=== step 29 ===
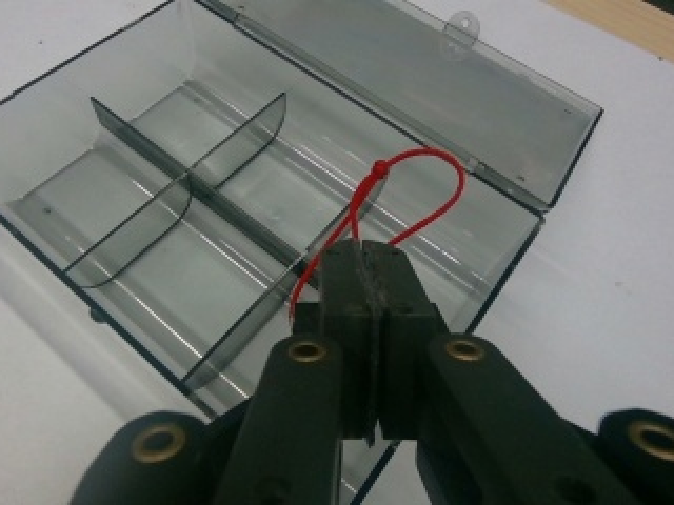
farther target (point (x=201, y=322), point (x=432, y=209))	Point (x=432, y=209).
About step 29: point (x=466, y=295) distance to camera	19.7 centimeters.
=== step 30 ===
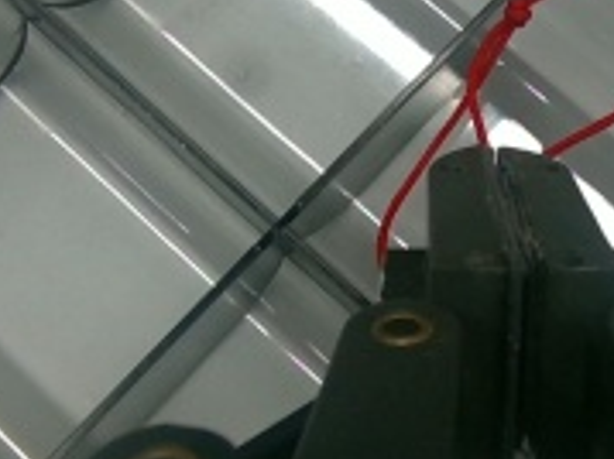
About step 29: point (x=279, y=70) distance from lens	24.7 centimeters.
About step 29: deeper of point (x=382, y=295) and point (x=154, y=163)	Point (x=154, y=163).
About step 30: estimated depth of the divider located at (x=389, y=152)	13.0 centimeters.
